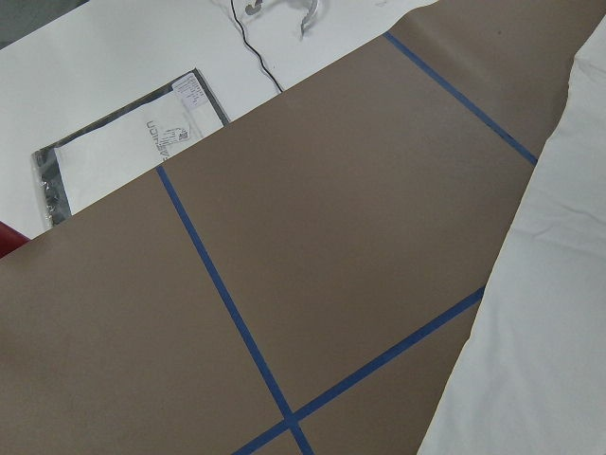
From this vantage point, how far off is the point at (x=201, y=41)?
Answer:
Roughly 36.2 in.
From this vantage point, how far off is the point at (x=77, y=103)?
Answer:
Roughly 35.7 in.
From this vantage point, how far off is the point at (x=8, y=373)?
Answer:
Roughly 20.9 in.
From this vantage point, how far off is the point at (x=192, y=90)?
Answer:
Roughly 33.8 in.
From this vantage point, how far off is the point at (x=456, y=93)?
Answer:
Roughly 23.6 in.
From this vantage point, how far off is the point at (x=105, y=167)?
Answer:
Roughly 31.9 in.
